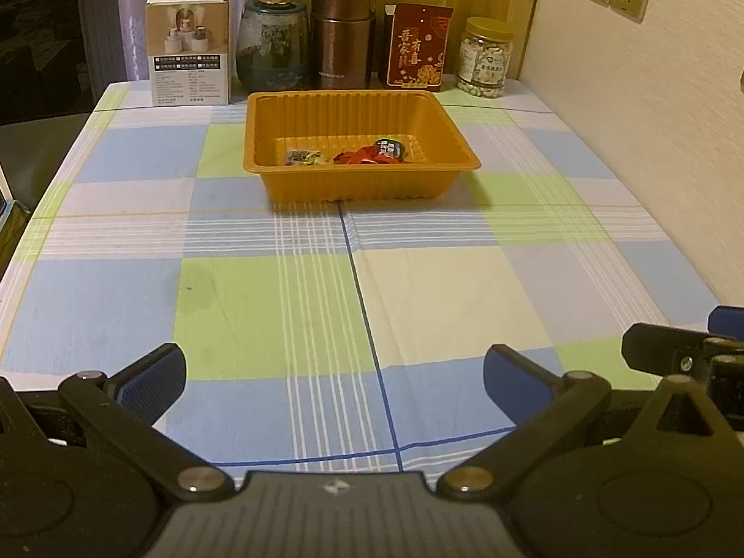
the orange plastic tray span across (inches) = 10.7
